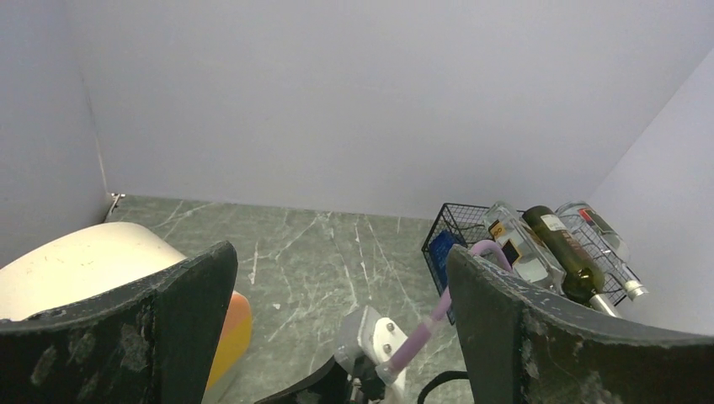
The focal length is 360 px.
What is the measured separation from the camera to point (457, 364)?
0.65 meters

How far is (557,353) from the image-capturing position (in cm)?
6.9

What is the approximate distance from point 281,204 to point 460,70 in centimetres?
48.2

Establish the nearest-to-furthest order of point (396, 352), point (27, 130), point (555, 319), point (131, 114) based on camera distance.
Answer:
point (555, 319) < point (396, 352) < point (27, 130) < point (131, 114)

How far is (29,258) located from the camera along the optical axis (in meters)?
0.34

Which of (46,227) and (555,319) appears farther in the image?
(46,227)

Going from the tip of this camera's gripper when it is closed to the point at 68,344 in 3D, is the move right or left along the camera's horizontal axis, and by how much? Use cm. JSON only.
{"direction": "left", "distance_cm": 4.2}

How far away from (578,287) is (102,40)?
3.053ft

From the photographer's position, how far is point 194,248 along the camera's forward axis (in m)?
0.70

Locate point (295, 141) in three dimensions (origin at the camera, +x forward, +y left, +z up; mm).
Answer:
(757, 125, 130)

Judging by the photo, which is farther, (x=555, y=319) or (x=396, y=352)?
(x=396, y=352)

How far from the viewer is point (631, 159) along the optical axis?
2.941 feet

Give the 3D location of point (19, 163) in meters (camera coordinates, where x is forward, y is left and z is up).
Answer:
(0.477, 0.446, 0.054)

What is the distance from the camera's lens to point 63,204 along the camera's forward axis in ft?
1.95

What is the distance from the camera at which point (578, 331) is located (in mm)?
63

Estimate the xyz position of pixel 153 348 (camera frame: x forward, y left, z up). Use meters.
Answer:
(0.086, 0.048, -0.034)

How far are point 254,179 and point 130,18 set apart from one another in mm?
359

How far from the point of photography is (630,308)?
0.87 meters

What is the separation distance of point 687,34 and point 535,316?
3.223ft

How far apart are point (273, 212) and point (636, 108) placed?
86.9 cm

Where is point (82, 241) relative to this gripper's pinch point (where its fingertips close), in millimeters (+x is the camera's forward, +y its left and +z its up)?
(219, 274, -21)

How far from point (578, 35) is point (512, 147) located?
0.26 meters

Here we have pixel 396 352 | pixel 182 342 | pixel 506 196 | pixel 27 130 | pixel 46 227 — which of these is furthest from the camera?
pixel 506 196

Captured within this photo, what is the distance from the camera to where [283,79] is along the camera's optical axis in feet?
2.21

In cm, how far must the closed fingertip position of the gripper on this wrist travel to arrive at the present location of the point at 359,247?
66.8

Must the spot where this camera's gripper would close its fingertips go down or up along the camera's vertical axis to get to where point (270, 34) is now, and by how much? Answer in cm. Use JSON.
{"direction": "up", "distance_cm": 30.9}

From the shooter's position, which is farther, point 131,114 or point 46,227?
point 131,114
